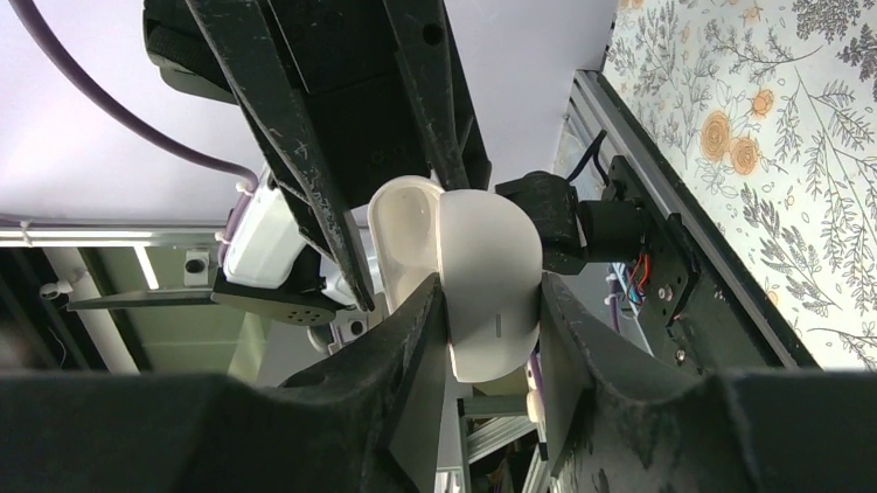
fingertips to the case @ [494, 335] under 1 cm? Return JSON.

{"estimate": false}

